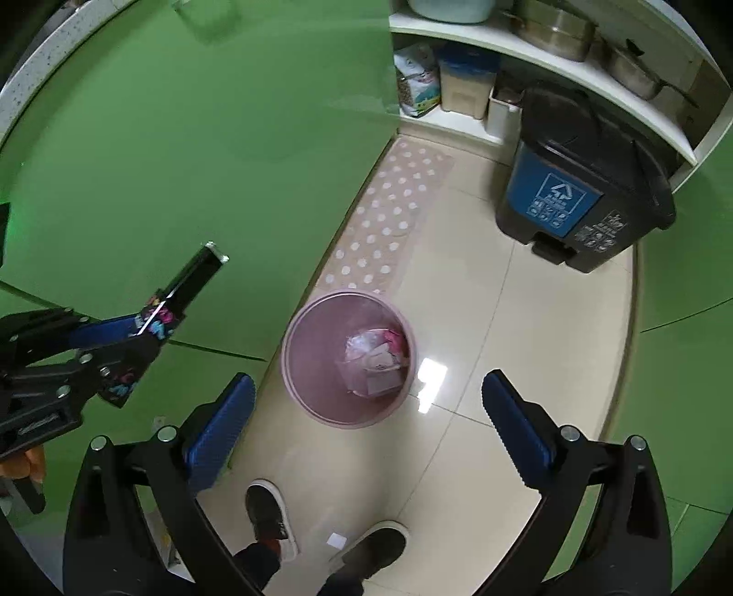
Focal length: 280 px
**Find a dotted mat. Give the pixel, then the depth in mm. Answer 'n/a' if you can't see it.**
(x=393, y=215), 797 mm

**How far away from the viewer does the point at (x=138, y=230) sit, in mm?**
I'd say 232 mm.

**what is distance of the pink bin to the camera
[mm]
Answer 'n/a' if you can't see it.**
452 mm or so.

